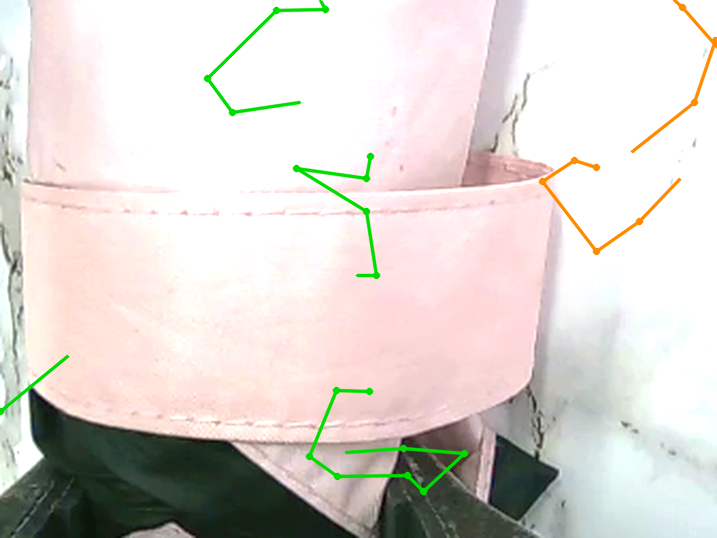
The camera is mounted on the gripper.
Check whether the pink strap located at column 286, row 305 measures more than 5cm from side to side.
No.
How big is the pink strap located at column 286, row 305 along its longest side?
About 6.9cm.
